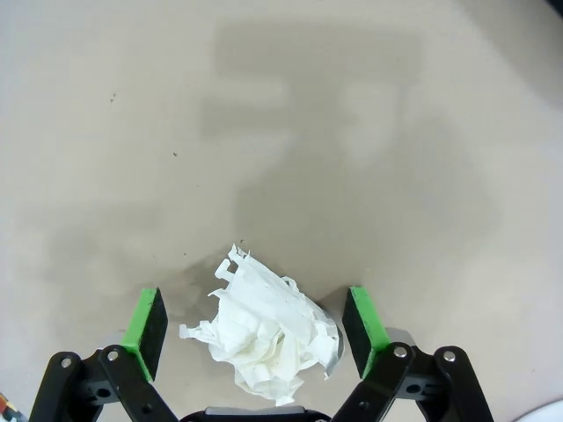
How far does the wad at (263, 329) lie from the point of view of this shot in centimetres?
Answer: Close to 12 cm.
Ranking the point at (542, 345) and the tabletop at (395, 133) by distance from the camera, which comes out farther?
Answer: The farther one is the point at (542, 345).
How far do you reckon the point at (542, 345) is from the point at (454, 57) in centimetres?
Answer: Looks like 20 cm.
